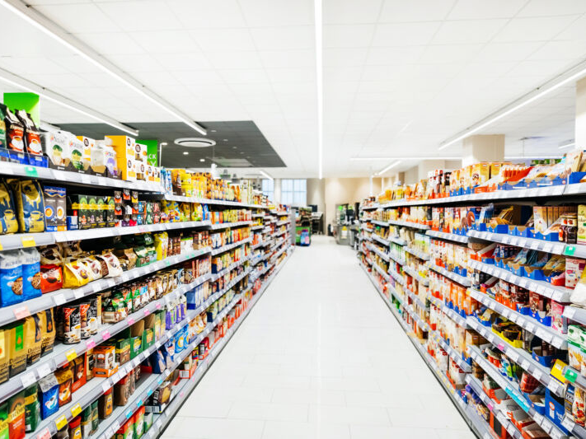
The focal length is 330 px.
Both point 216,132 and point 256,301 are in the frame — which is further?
point 216,132

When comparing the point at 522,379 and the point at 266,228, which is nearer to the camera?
the point at 522,379

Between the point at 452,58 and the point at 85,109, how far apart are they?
7172mm

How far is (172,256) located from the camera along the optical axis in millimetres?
2919

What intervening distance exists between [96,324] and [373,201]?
8919 millimetres

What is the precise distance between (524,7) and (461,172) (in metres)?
1.94

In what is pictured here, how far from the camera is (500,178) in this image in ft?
8.12

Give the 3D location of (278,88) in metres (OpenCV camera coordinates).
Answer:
(-0.25, -2.28, 5.77)

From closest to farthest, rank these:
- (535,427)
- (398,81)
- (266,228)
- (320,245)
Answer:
1. (535,427)
2. (398,81)
3. (266,228)
4. (320,245)

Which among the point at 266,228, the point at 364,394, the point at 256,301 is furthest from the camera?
the point at 266,228

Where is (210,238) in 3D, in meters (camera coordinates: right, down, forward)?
(-0.97, 0.22, 3.93)

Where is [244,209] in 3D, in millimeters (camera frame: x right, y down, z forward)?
(-850, -173, 5835)

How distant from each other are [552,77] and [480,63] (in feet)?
4.98

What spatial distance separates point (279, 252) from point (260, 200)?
3.54 meters

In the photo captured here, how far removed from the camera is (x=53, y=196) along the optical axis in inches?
66.9

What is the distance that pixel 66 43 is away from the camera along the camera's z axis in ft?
13.8

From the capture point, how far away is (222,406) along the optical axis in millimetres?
2951

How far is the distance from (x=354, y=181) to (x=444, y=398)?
69.6 ft

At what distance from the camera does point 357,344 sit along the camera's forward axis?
4.32 meters

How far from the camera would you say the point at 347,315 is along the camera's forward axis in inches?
220

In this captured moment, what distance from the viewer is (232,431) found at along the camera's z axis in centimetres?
260

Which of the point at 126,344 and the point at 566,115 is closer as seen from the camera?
the point at 126,344

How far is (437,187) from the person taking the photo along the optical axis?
12.4ft
